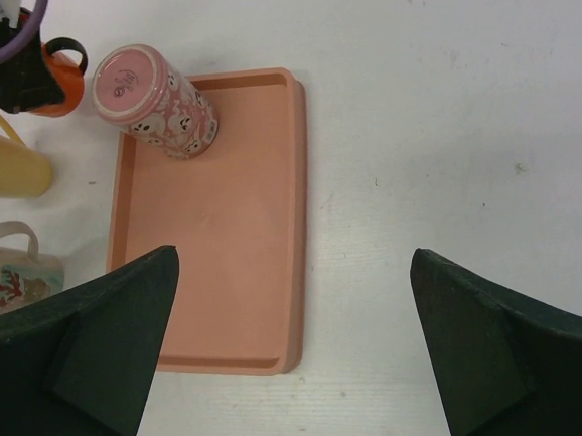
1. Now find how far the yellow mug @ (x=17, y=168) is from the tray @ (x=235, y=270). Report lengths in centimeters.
31.3
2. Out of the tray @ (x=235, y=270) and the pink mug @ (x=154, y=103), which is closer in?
pink mug
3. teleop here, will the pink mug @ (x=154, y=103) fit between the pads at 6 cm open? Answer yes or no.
No.
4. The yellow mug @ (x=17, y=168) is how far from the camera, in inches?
19.5
